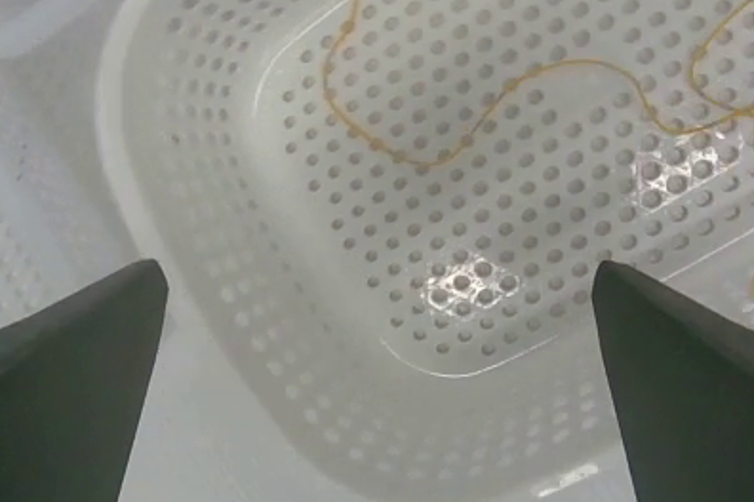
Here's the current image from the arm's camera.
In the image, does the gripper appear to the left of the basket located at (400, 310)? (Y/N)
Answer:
Y
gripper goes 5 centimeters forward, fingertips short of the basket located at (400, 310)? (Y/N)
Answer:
Y
